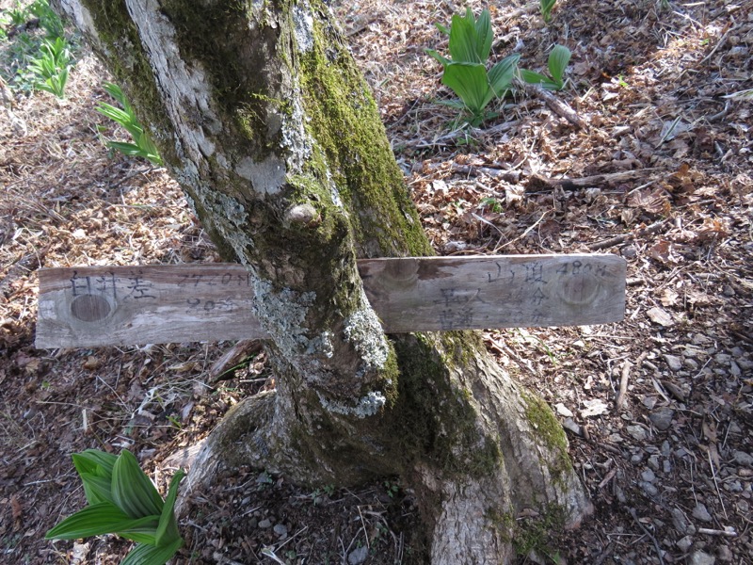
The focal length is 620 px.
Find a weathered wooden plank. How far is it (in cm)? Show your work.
Position in the image: (384, 282)
Edges: (40, 306), (624, 287)
Size in the image = √((624 - 40)² + (306 - 287)²) = 584 px
Real size ≈ 76.9 cm
Depth = focal length × real size / size in the image = 620 × 76.9 / 584 = 81.6 cm
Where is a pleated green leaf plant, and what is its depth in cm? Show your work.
Position in the image: (473, 67)
Edges: (466, 10), (483, 121)
Size in the image = √((483 - 466)² + (121 - 10)²) = 112 px
Real size ≈ 31.7 cm
Depth = focal length × real size / size in the image = 620 × 31.7 / 112 = 175.5 cm
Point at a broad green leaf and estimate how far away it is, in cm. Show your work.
Position in the image: (97, 523)
Edges: (45, 534), (157, 516)
Size in the image = √((157 - 45)² + (534 - 516)²) = 113 px
Real size ≈ 17.0 cm
Depth = focal length × real size / size in the image = 620 × 17.0 / 113 = 93.3 cm
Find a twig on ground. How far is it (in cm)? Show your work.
Position in the image: (586, 180)
Edges: (526, 188), (656, 169)
Size in the image = √((656 - 526)² + (188 - 169)²) = 131 px
Real size ≈ 32.6 cm
Depth = focal length × real size / size in the image = 620 × 32.6 / 131 = 154.3 cm
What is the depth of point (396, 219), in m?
0.894
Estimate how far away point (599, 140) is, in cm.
163.4
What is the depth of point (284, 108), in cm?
61.4
